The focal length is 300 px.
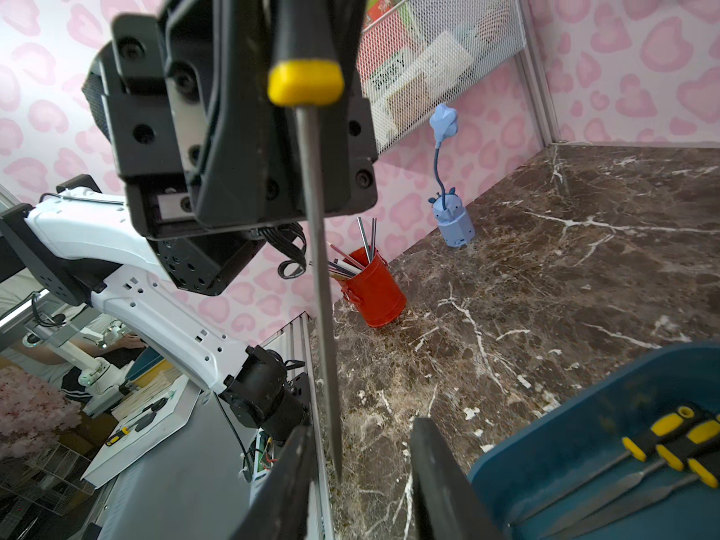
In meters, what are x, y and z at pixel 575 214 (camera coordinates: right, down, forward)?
(0.357, -0.086, 0.509)

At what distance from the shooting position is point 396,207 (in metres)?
0.748

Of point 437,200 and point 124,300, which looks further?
point 437,200

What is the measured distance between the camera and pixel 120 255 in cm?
29.4

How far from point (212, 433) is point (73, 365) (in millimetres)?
843

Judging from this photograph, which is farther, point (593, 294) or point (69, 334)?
point (69, 334)

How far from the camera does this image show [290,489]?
7.3 cm

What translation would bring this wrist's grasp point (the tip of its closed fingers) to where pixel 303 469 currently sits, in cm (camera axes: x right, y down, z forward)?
(-1.4, 0.1, -1.1)

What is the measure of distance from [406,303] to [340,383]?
185 millimetres

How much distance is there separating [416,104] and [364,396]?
0.490 meters

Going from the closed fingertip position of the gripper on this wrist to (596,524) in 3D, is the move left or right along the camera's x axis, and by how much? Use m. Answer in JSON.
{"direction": "right", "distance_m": 0.186}

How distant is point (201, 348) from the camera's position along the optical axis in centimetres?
38.8

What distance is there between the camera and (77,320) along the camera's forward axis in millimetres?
733

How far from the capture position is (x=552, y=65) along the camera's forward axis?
0.655 meters

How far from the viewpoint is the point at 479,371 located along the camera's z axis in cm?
39.5

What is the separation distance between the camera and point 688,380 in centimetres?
25.0

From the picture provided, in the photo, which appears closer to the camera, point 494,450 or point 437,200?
point 494,450

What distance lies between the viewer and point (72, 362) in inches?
39.86

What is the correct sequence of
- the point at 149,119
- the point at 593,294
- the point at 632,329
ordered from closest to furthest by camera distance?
the point at 149,119 → the point at 632,329 → the point at 593,294

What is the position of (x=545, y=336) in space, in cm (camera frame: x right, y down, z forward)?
(23.2, 7.7, 38.3)

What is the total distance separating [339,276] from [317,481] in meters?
0.288

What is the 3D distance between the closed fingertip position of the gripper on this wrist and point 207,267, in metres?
0.173

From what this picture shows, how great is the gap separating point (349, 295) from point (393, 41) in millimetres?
433

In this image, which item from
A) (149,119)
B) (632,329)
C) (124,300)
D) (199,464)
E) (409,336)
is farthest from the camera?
(199,464)

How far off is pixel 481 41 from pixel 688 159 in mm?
372

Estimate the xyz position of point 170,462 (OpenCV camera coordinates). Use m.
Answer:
(-0.395, 0.375, 0.618)

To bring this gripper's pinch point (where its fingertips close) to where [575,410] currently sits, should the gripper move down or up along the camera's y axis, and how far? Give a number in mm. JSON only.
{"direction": "down", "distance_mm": 56}
